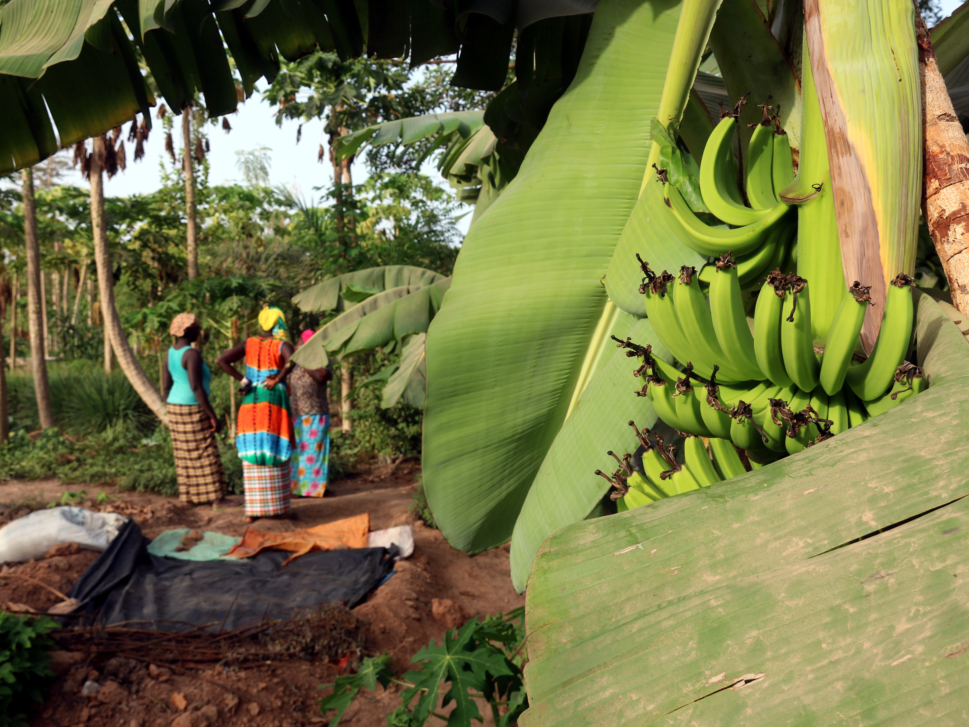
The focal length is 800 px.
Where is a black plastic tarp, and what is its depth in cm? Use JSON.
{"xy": [220, 585], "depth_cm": 481.2}
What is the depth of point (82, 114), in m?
2.744
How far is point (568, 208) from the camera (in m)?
2.356
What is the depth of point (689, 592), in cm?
156.9
